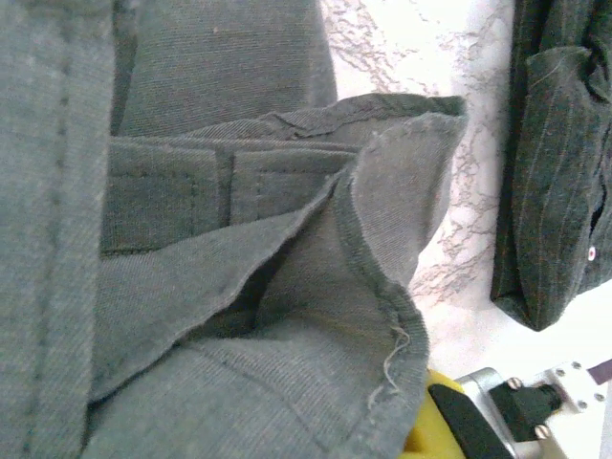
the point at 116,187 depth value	9 centimetres
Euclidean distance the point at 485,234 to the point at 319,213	17 centimetres
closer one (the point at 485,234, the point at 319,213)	the point at 319,213
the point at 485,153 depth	21 centimetres
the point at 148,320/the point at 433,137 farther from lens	the point at 433,137
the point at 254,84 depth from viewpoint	12 centimetres
